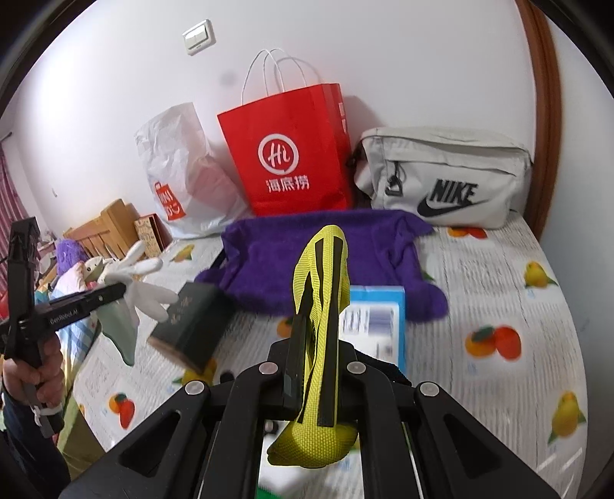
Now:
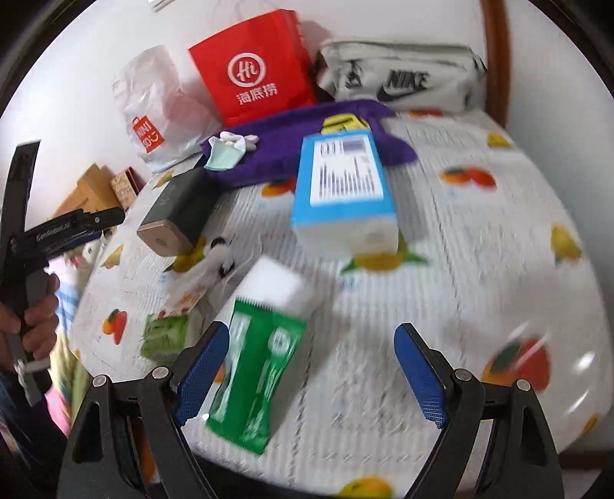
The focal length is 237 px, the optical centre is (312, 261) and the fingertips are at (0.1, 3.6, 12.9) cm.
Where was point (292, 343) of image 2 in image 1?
out of view
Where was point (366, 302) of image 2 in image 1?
[354, 480]
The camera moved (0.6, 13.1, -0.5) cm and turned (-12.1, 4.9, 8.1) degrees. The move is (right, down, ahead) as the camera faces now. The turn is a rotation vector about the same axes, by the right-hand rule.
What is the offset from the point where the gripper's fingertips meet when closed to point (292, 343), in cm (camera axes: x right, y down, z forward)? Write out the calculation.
In image 1: out of view, so can't triangulate
Estimated depth ≈ 15.8 cm
Right of the camera ≈ -1.4 cm
Down from the camera ≈ 5.8 cm
From the fingertips = (right, down, depth) - fingertips = (-1.4, 5.8, 15.8) - (0.1, 3.6, 12.9) = (-1.5, 2.2, 2.9) cm
Between the fingers? no
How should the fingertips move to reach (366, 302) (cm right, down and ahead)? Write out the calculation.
In image 1: (354, 480)
Lens distortion: too large to triangulate
Estimated depth ≈ 19.7 cm
Right of the camera = (x - centre x) × depth / focal length = (366 - 312) × 19.7 / 237 = 4.5 cm
Down from the camera = (y - centre y) × depth / focal length = (302 - 261) × 19.7 / 237 = 3.4 cm
From the fingertips = (right, down, depth) - fingertips = (4.5, 3.4, 19.7) - (0.1, 3.6, 12.9) = (4.4, -0.2, 6.8) cm
Between the fingers? no
